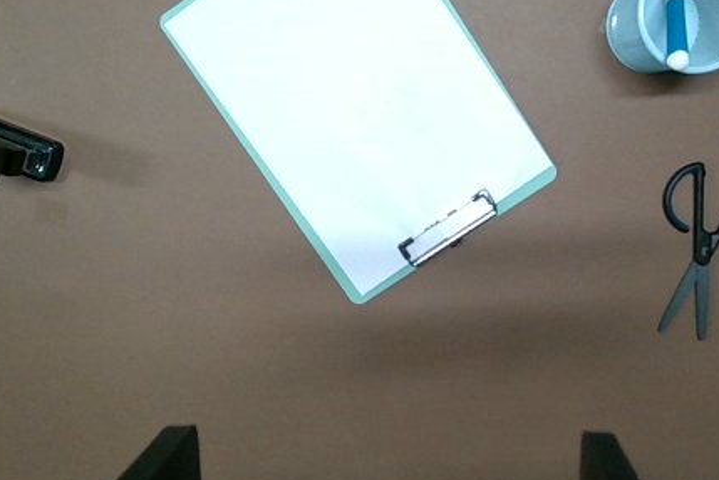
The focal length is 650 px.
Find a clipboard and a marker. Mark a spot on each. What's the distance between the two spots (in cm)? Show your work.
Clipboard: pixel (331, 49), depth ≈ 56.6 cm
Marker: pixel (677, 57), depth ≈ 45.6 cm
Difference across the image ≈ 26.5 cm
Depth difference = 56.6 − 45.6 = 11.0 cm
Total distance = √(difference across the image² + depth difference²) = √(26.5² + 11.0²) = 28.7 cm
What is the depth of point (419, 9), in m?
0.561
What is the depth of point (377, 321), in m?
0.600
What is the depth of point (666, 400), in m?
0.609
